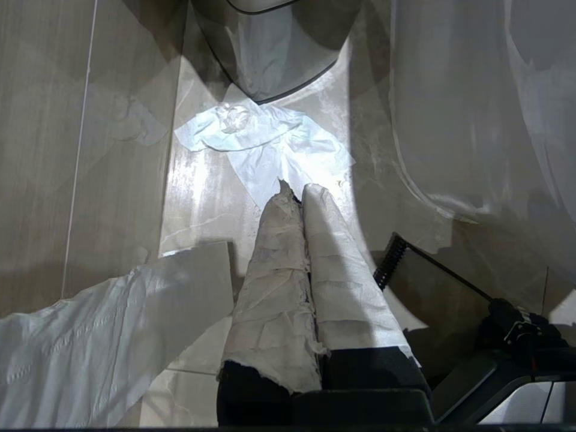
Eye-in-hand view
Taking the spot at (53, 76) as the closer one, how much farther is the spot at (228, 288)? About 287 mm.
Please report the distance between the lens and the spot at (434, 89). About 521 mm.
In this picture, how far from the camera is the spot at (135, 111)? About 463 mm.
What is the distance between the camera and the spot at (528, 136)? About 294 mm.
